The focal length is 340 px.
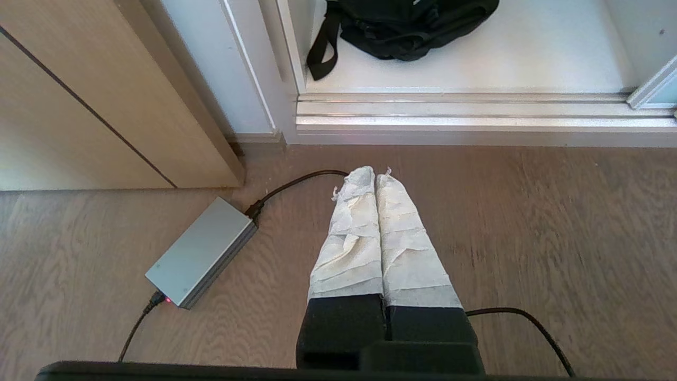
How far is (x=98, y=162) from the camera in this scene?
68.8cm

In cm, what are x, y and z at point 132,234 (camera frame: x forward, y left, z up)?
(79.0, 48.0, -9.0)

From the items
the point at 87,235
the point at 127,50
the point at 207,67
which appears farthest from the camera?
the point at 87,235

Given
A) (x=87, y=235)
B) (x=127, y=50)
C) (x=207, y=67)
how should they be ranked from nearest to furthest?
(x=127, y=50) < (x=207, y=67) < (x=87, y=235)

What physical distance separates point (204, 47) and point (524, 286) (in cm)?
75.1

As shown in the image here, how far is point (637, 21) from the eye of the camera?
0.81m

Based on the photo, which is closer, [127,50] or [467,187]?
[127,50]

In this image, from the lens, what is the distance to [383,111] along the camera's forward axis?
0.81 m

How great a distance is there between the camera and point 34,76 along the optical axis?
0.47m

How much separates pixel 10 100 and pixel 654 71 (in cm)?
122.9

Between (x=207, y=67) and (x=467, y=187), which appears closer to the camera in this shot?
(x=207, y=67)

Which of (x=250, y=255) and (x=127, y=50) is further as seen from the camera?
(x=250, y=255)

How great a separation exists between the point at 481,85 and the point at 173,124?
0.68 meters

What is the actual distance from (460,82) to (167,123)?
65.5cm

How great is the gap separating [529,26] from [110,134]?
1.00 meters

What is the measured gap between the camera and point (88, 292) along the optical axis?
2.427ft

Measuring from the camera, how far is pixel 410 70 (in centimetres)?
85.3

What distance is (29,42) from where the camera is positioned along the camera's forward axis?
0.42 m

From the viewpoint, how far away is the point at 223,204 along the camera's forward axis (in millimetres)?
745

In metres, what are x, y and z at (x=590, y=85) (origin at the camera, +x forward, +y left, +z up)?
(0.807, -0.596, 0.262)

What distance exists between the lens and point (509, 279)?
0.70m

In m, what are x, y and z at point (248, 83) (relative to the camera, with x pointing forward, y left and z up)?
(0.651, 0.173, 0.213)

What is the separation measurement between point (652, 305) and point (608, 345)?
12.9cm
